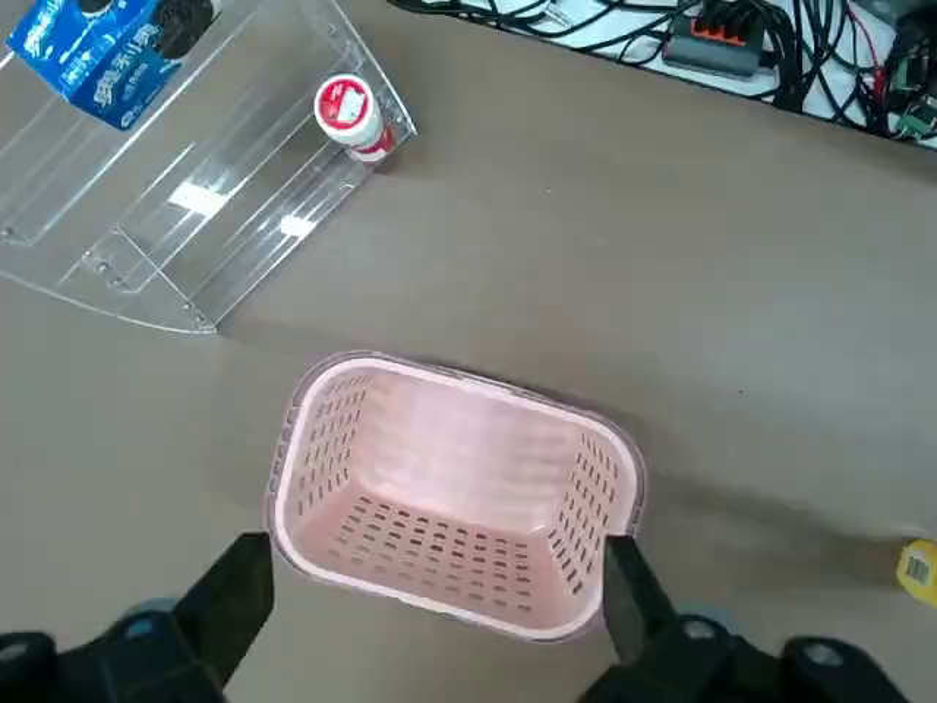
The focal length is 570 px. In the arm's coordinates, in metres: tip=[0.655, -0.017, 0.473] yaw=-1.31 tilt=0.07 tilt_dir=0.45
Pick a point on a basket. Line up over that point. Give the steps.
Basket: at (340, 397)
Spot straight below the gripper: (476, 379)
Offset right in the image ~ -0.126 m
Offset up in the image ~ -0.008 m
Image right, in the arm's axes = (cos(yaw), sin(yaw)) = (cos(-1.31), sin(-1.31)) = (0.258, -0.966)
Image up, in the arm's axes = (-sin(yaw), cos(yaw)) = (0.966, 0.258)
Move = offset right * image right + offset up * image up = -0.126 * (0.258, -0.966) + (-0.008) * (0.966, 0.258) = (-0.040, 0.120) m
New position = tip + move = (0.655, -0.017) + (-0.040, 0.120) = (0.615, 0.103) m
Distance to move = sqrt((-0.040)**2 + 0.120**2) = 0.126 m
Lined up before moving (within 0.02 m)? 0.126 >= 0.02, so no
